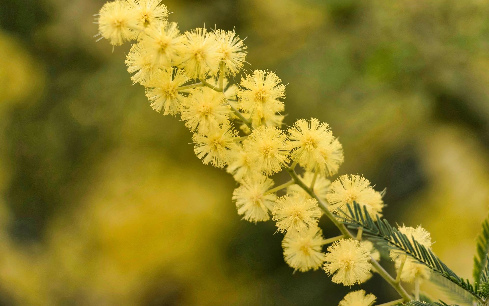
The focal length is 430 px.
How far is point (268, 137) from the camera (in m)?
0.06
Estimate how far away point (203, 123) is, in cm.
5.8
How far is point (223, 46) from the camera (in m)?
0.06
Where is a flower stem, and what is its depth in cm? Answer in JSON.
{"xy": [348, 234], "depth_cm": 6.1}
